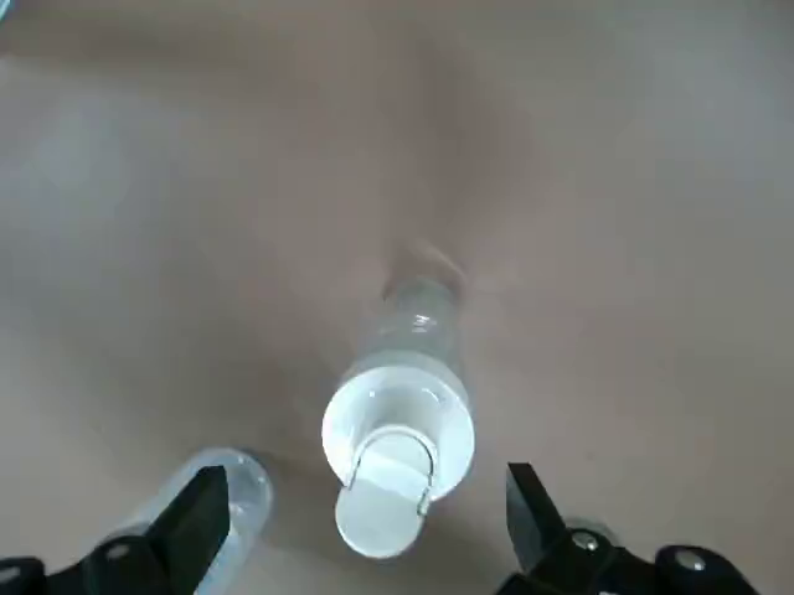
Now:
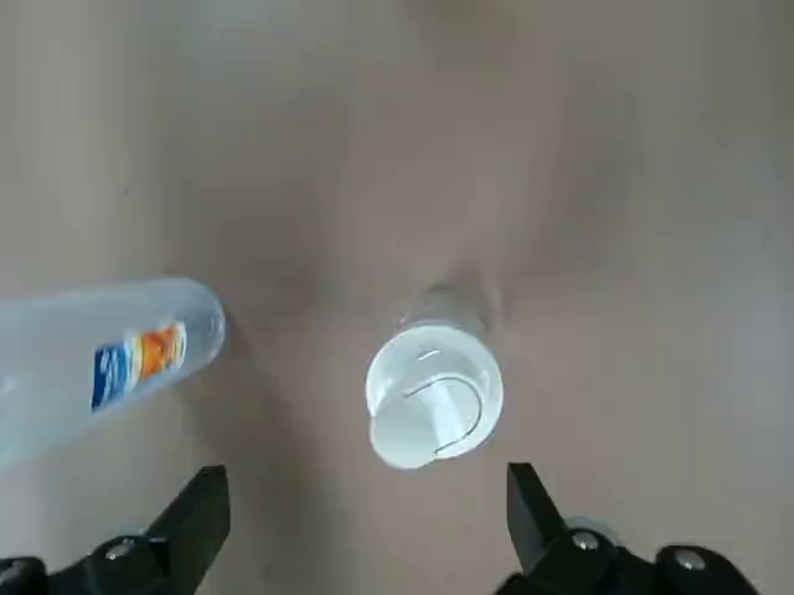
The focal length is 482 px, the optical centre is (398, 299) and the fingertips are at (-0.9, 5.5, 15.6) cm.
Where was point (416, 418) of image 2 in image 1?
[375, 498]
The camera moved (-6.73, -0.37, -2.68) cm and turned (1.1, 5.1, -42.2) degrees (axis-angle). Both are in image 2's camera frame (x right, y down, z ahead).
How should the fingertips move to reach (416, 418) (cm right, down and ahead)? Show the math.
Same point in image 1: (375, 498)
Lens distortion: small
With the camera's turn undone = (375, 498) rotated by (-1.1, -5.1, 42.2) degrees = (200, 428)
Disparity in x = 200 - 416 = -216 px
Pixels from centre = 200 - 398 = -198 px
Depth = (focal length · move right - pixels from centre · move ahead) / disparity = (482 · (-6.73) - (-198) · (-2.68)) / (-216) = (-3243.86 - 530.64) / (-216) = -3774.5 / (-216) = 17.5 cm
Right of the camera = (x - centre x) · depth / focal length = (416 - 398) · 17.5 / 482 = 0.7 cm
Down from the camera = (y - centre y) · depth / focal length = (418 - 299) · 17.5 / 482 = 4.3 cm
From the fingertips = (right, down, depth) - fingertips = (0.7, 4.3, 17.5) - (-0.9, 5.5, 15.6) = (1.6, -1.2, 1.9) cm
Between the fingers? no
